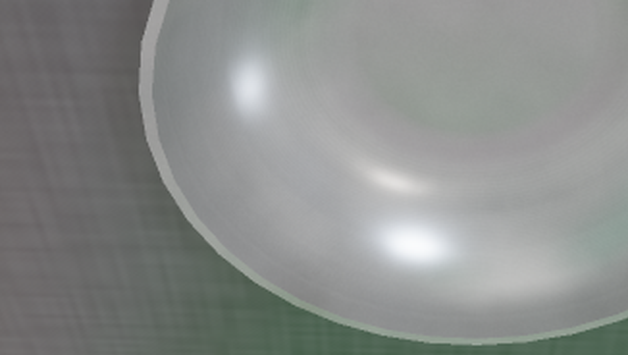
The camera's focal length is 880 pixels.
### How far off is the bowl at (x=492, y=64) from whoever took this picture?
23.8 cm.

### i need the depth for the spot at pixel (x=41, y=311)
33.6 cm.

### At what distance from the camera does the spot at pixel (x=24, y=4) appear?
24.5 cm.

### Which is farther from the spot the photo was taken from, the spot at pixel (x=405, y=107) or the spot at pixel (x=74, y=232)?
The spot at pixel (x=74, y=232).

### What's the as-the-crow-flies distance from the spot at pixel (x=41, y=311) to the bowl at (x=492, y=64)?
19.4 cm.

